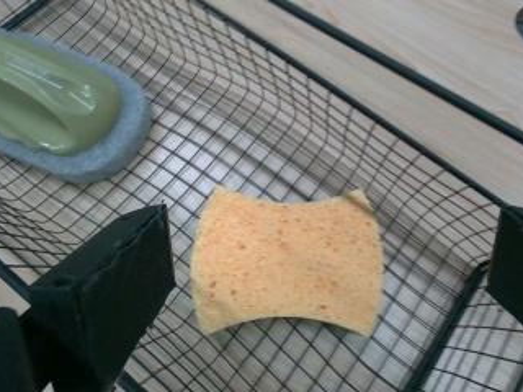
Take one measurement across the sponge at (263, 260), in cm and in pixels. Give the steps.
Real size ≈ 10.1 cm
Edge pixels: (192, 260), (383, 262)
Size in pixels = √((383 − 192)² + (262 − 260)²) = 191 px
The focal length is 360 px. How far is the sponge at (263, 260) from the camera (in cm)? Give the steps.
Distance = focal length × real size / size in pixels = 360 × 10.1 / 191 = 19.0 cm
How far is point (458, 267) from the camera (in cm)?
21.5
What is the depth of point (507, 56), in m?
0.271
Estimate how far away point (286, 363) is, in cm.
19.4
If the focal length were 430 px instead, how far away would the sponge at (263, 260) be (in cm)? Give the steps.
Distance = focal length × real size / size in pixels = 430 × 10.1 / 191 = 22.7 cm
